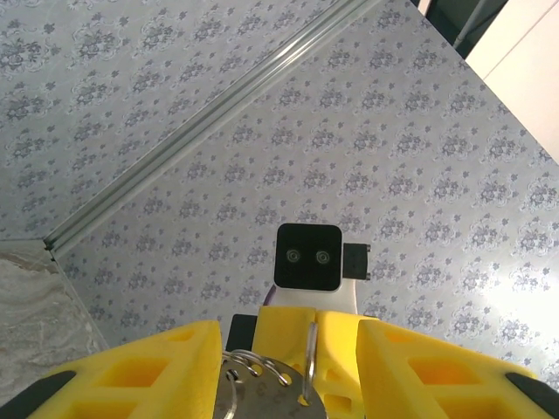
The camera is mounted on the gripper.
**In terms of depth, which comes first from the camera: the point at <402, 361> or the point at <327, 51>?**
point at <402, 361>

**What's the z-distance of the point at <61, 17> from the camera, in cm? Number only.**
38.5

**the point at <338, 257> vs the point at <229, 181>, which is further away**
point at <229, 181>

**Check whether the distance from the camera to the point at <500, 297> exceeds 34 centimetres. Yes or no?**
Yes

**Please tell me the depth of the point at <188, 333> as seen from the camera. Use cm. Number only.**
8.2

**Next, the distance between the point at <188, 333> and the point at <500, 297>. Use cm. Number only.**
73.2

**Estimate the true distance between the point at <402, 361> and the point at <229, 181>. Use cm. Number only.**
70.5

